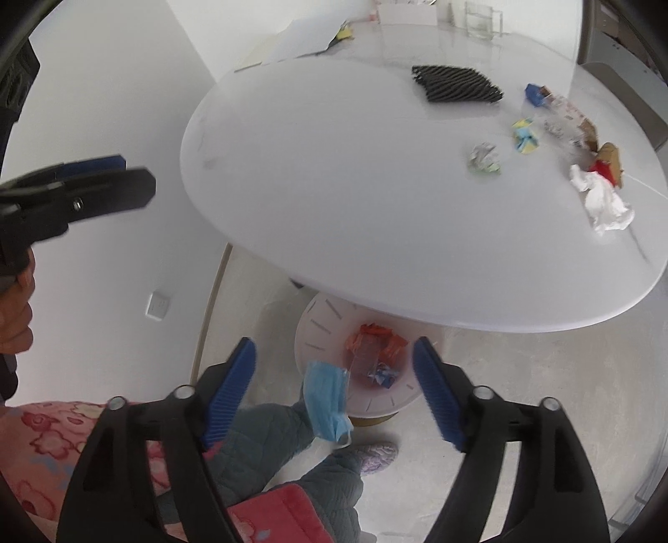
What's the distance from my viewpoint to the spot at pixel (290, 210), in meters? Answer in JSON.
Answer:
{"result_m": 0.266}
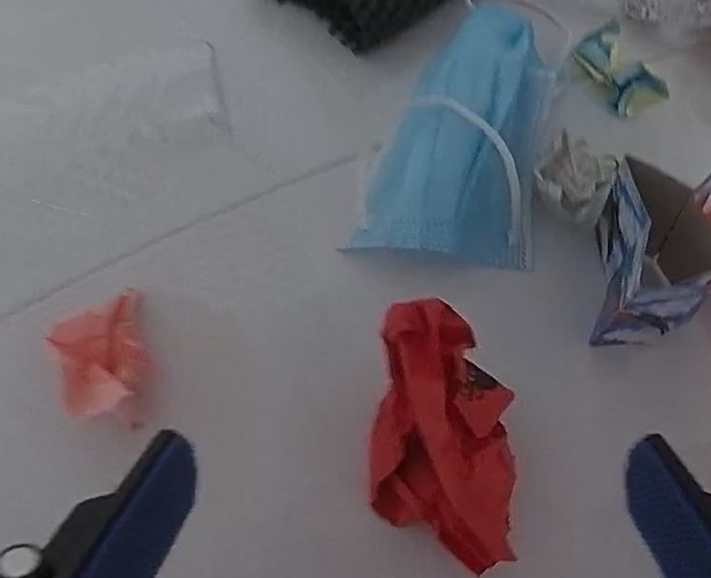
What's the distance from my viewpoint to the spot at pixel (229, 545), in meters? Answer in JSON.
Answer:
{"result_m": 0.186}
